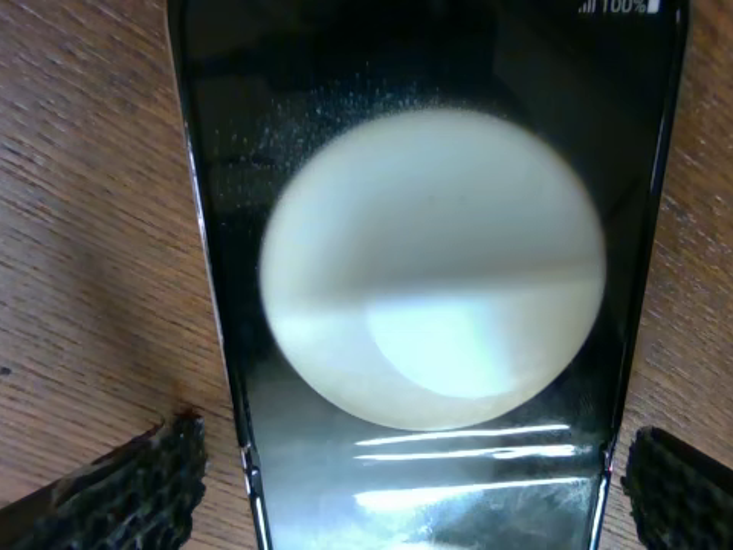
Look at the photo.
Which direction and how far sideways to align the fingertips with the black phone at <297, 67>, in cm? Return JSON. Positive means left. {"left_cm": 1.8}
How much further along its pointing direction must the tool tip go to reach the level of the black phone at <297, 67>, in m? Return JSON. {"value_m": 0.007}
